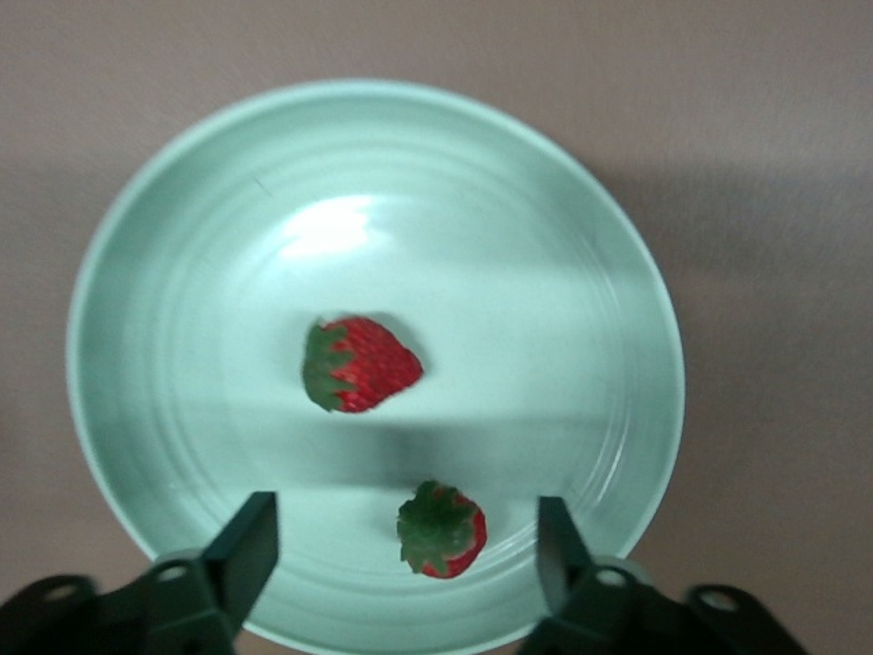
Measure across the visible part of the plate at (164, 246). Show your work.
Real span: about 19.7 cm
Edge pixels: (67, 367), (682, 367)
Apparent span = 682 - 67 = 615 px
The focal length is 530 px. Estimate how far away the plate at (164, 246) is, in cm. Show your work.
Distance = focal length * real span / apparent span = 530 * 19.7 / 615 = 17.0 cm
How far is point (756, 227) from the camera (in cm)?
17.3
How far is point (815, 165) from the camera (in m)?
0.168
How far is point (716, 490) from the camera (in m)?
0.197
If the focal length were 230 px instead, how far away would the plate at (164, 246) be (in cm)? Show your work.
Distance = focal length * real span / apparent span = 230 * 19.7 / 615 = 7.4 cm
